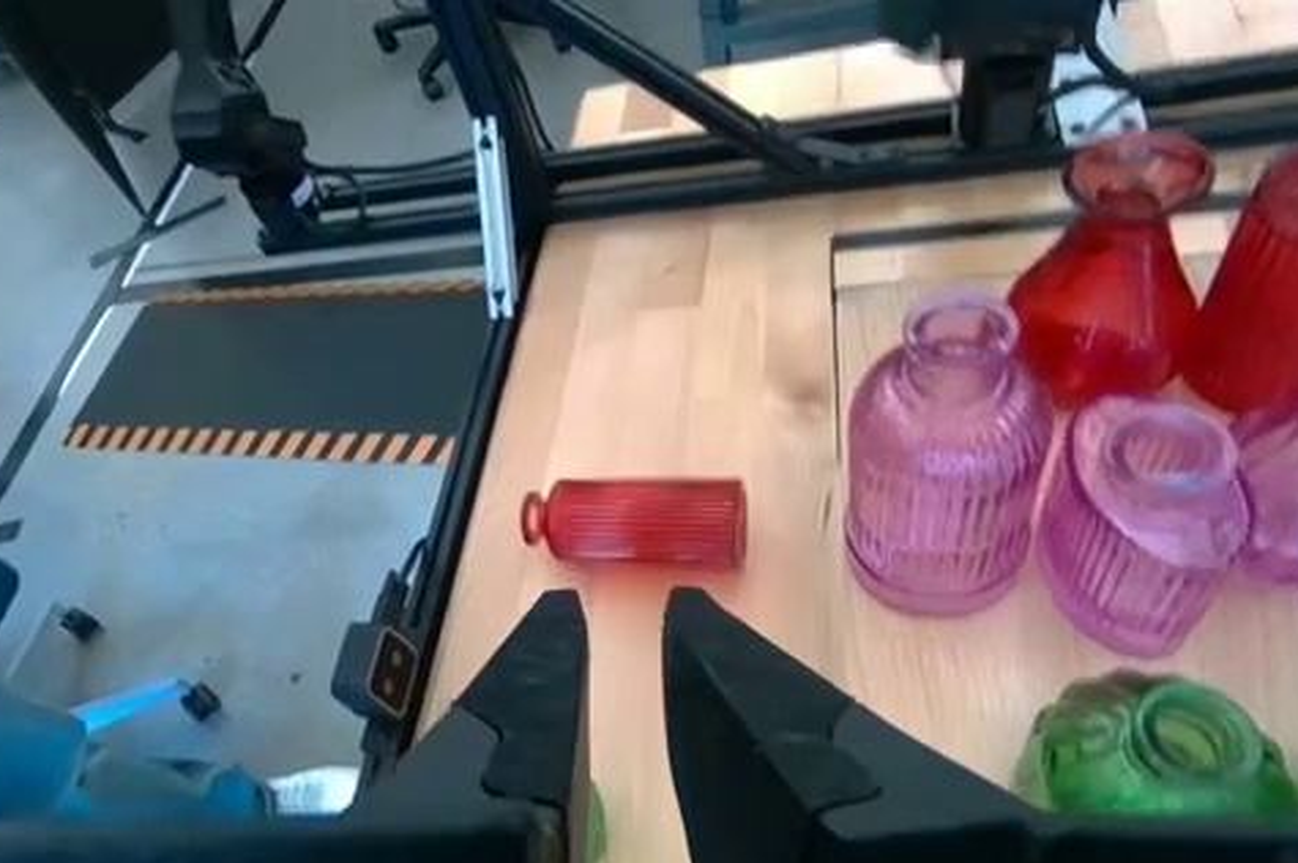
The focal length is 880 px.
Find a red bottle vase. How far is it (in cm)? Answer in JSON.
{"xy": [640, 525], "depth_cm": 50.5}
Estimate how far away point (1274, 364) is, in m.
0.320
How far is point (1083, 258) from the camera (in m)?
0.325
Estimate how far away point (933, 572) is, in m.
0.318
